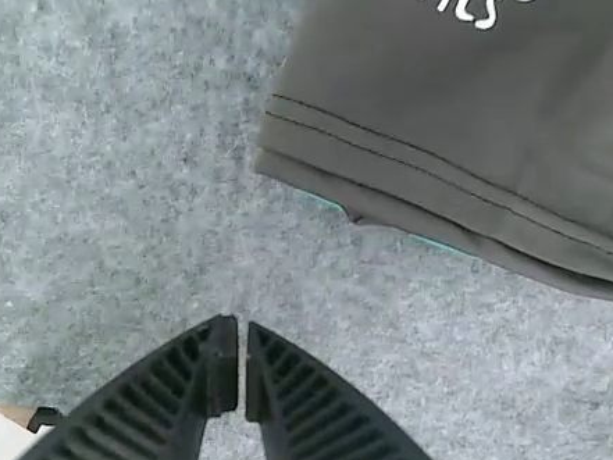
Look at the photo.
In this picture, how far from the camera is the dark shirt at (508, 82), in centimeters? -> 21.6
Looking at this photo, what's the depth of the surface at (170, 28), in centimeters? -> 22.6
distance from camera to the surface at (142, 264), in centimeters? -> 24.4
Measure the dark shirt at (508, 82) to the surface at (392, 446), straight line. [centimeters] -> 15.7
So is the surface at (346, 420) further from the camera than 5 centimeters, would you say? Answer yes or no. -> Yes
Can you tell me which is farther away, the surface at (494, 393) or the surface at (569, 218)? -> surface at (494, 393)
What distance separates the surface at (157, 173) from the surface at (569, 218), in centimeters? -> 15.1
